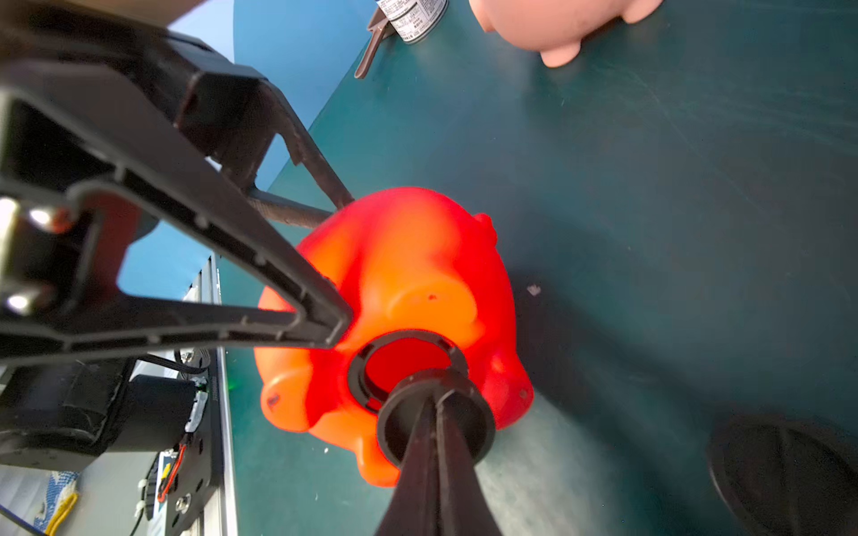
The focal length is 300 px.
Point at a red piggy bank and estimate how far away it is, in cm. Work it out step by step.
Location: (403, 252)
Edge pixels: (260, 374), (513, 303)
Apparent size = sqrt((513 - 260)^2 + (374 - 303)^2) = 263 px
Real size: about 9.4 cm
Distance from the camera = focal length * real size / apparent size = 300 * 9.4 / 263 = 10.7 cm
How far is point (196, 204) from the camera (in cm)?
7.0
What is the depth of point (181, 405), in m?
0.298
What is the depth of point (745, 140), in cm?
13.6
